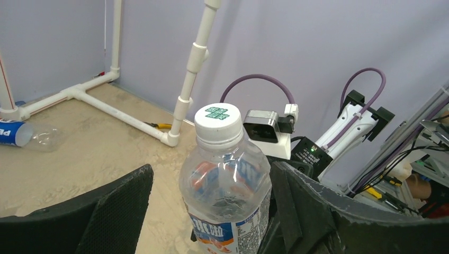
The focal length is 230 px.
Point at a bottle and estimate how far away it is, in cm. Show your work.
Pixel: (35, 137)
Opposite edges: (29, 148), (32, 124)
Apparent size = sqrt((32 - 29)^2 + (148 - 124)^2) = 24 px
Actual size ≈ 6.1 cm
Distance = focal length * actual size / apparent size = 230 * 6.1 / 24 = 58.5 cm
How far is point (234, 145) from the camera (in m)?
0.139
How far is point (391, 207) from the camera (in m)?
0.811
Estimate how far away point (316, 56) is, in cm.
63.1
